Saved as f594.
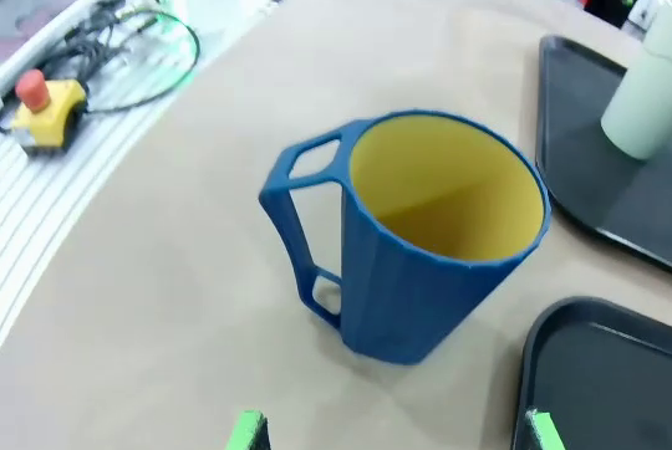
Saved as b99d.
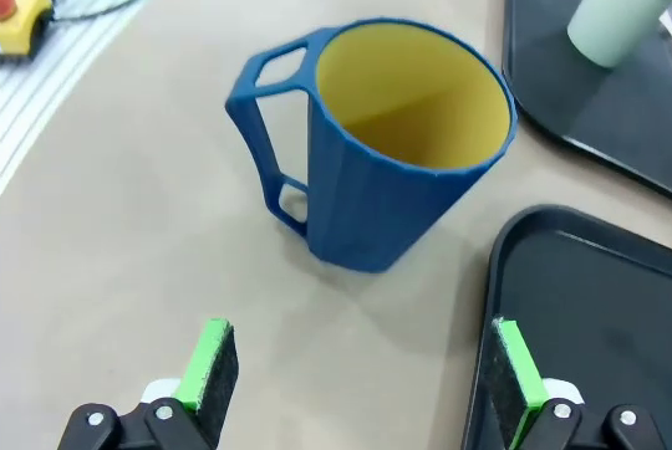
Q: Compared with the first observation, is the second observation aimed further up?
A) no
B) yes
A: A)
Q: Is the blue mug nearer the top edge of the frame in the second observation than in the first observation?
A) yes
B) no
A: A)
